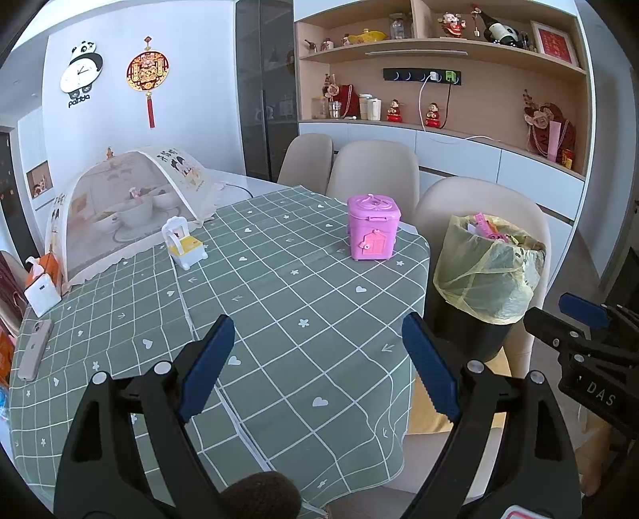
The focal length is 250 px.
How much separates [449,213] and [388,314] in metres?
0.336

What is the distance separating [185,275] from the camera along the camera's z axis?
388mm

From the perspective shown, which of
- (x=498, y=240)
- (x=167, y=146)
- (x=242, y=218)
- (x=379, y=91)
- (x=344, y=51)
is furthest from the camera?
(x=379, y=91)

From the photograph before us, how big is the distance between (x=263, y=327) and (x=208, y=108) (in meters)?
2.221

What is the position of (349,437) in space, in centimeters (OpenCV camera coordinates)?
(3.0, 16.8, 17.8)

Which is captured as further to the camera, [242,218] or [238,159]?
[238,159]

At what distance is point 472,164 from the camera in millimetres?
864

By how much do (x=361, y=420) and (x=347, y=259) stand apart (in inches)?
10.66

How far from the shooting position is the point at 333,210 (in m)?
0.598

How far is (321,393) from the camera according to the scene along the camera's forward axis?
0.715 ft

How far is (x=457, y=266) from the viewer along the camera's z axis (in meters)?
0.399

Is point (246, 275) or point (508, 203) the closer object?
point (246, 275)

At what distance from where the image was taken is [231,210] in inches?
24.42

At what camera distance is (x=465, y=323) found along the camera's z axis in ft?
1.313

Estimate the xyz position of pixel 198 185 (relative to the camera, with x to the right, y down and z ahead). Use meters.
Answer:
(-0.366, -0.212, 0.675)

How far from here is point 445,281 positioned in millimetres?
433

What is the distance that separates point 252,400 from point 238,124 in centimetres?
237.3
